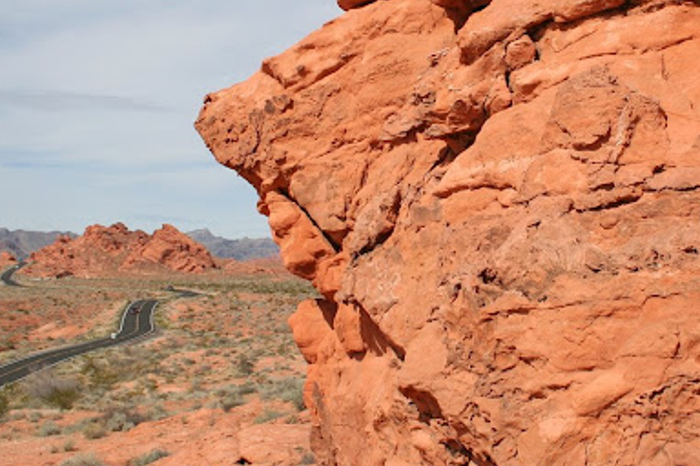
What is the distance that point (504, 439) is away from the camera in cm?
556

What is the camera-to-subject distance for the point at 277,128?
9.83m

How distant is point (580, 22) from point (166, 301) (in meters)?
70.4

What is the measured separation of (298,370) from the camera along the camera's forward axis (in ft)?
111

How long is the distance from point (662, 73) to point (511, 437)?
9.04 feet

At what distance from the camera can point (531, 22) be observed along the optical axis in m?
6.59

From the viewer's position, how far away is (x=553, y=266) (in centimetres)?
545

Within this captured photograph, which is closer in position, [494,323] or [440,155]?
[494,323]

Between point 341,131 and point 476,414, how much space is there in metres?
4.47

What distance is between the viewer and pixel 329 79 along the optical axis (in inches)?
373

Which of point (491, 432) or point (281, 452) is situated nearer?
point (491, 432)

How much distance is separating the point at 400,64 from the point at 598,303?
15.1 ft

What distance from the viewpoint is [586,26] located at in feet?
20.7

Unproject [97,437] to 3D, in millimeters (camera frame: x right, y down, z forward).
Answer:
(-6818, 5583, 25117)

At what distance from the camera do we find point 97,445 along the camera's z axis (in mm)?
24027

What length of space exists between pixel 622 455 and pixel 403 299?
110 inches

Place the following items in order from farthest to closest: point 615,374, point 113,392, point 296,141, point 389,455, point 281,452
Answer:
1. point 113,392
2. point 281,452
3. point 296,141
4. point 389,455
5. point 615,374

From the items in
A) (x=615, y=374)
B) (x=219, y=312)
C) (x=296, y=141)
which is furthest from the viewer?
(x=219, y=312)

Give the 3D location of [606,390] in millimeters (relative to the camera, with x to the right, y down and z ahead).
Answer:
(1535, 948, 5028)

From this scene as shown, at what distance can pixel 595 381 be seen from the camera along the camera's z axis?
16.7 ft

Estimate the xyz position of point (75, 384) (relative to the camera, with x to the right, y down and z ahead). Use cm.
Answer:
(-1006, 560, 3404)

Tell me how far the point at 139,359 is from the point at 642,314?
126ft

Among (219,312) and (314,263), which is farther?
(219,312)
